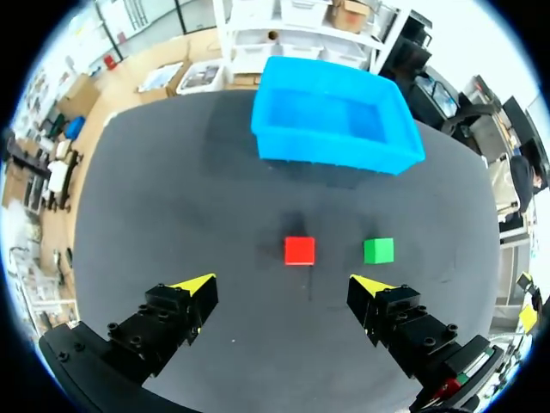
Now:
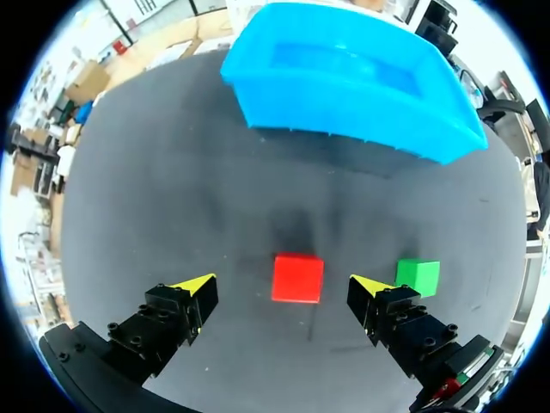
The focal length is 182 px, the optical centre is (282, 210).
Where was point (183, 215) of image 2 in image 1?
[218, 218]
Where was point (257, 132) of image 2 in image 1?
[266, 162]
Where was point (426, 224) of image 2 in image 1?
[384, 217]
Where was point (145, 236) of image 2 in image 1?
[185, 235]
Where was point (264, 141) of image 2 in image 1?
[271, 168]
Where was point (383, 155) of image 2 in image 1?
[349, 173]
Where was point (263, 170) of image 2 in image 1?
[272, 187]
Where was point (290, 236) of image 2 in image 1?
[292, 227]
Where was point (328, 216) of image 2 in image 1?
[315, 214]
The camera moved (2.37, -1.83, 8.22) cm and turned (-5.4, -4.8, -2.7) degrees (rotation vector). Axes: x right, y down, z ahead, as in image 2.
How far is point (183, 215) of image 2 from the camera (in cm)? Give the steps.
Same point in image 1: (218, 218)
Lens distortion: too large to triangulate
Estimated depth ≈ 13.9 cm
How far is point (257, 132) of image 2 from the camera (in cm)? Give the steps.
Same point in image 1: (266, 162)
Lens distortion: too large to triangulate
Estimated depth ≈ 14.9 cm
